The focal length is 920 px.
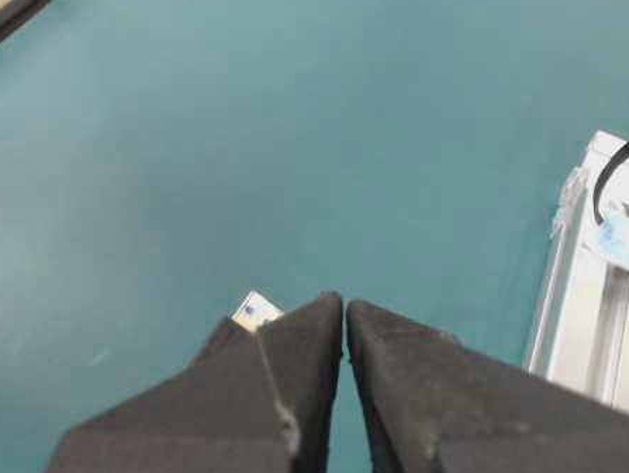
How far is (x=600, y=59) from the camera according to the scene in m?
0.381

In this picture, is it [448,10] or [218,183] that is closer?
[218,183]

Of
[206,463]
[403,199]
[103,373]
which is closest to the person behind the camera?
[206,463]

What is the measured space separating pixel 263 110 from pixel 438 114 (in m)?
0.065

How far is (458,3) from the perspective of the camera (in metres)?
0.388

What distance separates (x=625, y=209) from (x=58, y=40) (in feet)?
0.649

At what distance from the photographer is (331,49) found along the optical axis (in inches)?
13.75

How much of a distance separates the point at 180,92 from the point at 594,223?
14.5 cm

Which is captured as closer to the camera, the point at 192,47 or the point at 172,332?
the point at 172,332

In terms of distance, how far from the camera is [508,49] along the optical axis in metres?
0.373

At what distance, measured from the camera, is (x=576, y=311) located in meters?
0.253

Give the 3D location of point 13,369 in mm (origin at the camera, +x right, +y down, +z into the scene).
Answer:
(-78, 34, 237)

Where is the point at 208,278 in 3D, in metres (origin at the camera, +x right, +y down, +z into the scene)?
(-0.031, 0.012, 0.269)

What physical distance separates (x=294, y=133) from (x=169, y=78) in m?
0.048

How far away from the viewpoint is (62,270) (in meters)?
0.260

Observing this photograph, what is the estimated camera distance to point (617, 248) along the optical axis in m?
0.266

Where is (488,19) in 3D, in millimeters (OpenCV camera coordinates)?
(73, -90, 384)

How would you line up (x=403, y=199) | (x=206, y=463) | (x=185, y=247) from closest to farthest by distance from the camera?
(x=206, y=463)
(x=185, y=247)
(x=403, y=199)

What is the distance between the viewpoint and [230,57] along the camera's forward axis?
1.098ft

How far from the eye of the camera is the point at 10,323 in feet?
0.805

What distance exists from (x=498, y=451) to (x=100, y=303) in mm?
196

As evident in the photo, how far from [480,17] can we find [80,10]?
0.161 m

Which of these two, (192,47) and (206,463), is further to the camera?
(192,47)
